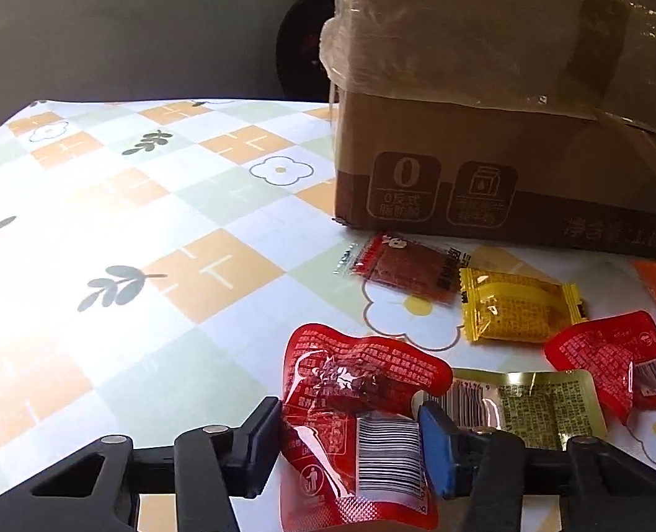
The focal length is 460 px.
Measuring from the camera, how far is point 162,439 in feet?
0.514

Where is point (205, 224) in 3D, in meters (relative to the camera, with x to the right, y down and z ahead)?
(-0.069, -0.024, 0.259)

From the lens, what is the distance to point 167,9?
3.326 feet

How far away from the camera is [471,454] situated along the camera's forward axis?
9.8 cm

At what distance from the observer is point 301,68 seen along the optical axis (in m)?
1.254

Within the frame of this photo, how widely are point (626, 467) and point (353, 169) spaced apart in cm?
19.0

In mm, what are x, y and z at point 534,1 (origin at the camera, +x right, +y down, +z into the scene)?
(89, -120, 170)

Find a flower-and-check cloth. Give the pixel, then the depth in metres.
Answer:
[108, 227], 0.253 metres

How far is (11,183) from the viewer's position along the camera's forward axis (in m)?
0.291

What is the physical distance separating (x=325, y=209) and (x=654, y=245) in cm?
21.8

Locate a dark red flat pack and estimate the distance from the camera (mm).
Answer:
(407, 266), 236 mm

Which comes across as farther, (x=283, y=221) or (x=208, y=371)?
(x=283, y=221)

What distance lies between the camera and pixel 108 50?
946mm

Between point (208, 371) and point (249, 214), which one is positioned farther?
point (249, 214)

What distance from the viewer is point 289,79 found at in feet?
4.251

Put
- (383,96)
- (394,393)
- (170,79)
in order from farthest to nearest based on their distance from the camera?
(170,79), (383,96), (394,393)

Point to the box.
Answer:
(543, 86)

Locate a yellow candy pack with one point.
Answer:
[518, 308]

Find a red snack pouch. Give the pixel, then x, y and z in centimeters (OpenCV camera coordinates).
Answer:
[357, 413], at (0.8, 4.2, 13.1)

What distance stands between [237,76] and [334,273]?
49.81 inches

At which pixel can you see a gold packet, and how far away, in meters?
(531, 408), 0.171 meters

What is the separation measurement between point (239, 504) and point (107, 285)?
0.436 ft

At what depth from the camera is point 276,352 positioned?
0.193 metres
